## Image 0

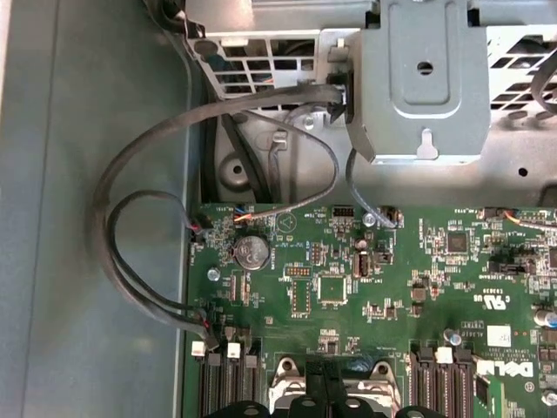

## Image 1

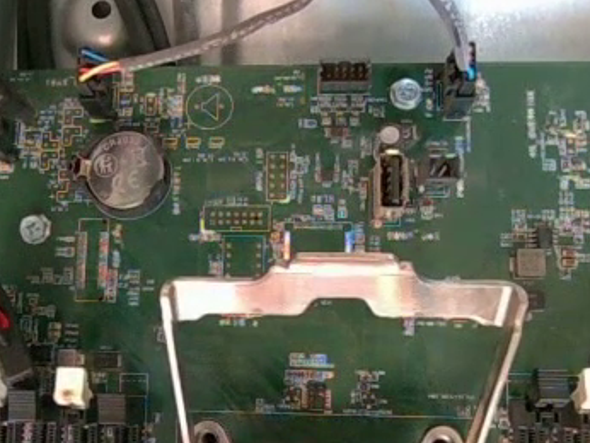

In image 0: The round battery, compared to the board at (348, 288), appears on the left side in the image.
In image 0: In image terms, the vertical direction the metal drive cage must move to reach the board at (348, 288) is down.
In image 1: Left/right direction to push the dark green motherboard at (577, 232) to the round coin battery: left.
